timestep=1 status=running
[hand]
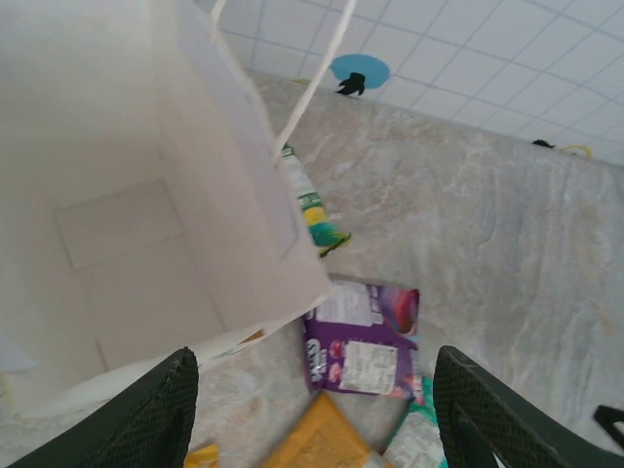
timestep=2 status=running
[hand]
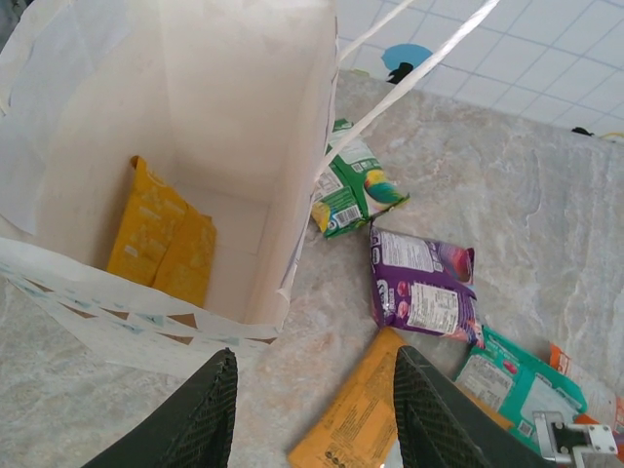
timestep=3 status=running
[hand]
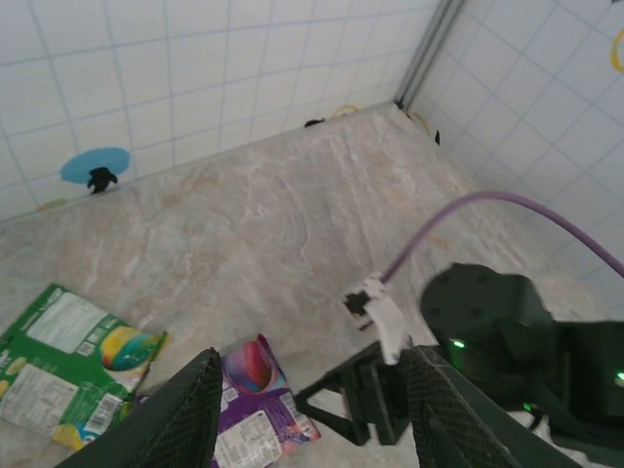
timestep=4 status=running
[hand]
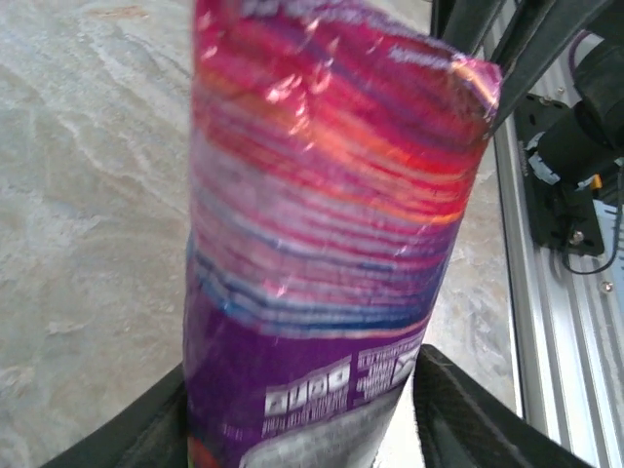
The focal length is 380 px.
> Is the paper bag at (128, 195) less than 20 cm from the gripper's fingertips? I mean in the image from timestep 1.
no
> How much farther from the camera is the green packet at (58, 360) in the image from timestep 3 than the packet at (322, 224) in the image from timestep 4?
32.2 cm
